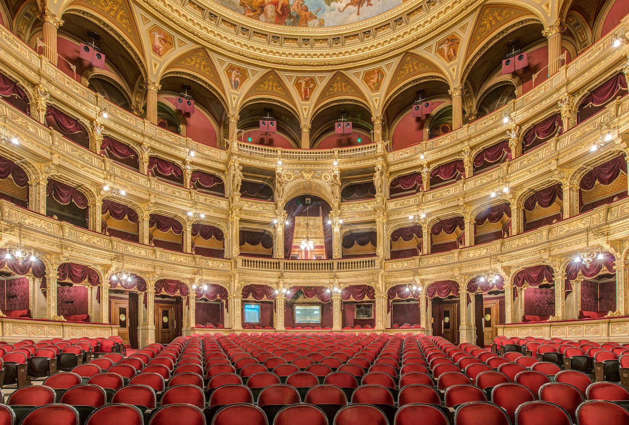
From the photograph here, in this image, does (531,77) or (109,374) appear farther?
(531,77)

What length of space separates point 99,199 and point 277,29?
15168 mm

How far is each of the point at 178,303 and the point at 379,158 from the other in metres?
14.5

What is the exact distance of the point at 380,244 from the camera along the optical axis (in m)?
25.2

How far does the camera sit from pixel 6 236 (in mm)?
13273

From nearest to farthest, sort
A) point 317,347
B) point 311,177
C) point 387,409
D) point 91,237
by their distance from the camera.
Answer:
point 387,409
point 317,347
point 91,237
point 311,177

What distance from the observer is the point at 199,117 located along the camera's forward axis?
29.1 metres

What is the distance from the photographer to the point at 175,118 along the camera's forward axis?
93.5ft

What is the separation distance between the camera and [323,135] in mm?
31969

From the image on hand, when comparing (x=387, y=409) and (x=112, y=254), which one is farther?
(x=112, y=254)

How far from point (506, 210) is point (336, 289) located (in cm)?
995

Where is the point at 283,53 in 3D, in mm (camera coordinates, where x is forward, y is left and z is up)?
(27547, 1965, 10190)

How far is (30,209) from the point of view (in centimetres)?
1559

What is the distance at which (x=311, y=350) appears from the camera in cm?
998

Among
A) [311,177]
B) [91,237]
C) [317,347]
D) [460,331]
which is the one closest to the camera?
[317,347]

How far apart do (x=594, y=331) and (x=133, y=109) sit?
982 inches

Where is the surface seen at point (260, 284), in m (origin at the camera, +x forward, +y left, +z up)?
(24.70, 3.12, -4.12)

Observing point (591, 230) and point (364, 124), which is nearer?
point (591, 230)

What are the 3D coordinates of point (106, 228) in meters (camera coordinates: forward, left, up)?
(20.58, 9.95, -0.78)

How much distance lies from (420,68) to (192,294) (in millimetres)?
18907

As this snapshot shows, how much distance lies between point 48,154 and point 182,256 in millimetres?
8402

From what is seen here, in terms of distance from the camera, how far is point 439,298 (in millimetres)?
24734

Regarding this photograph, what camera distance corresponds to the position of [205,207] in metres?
25.1
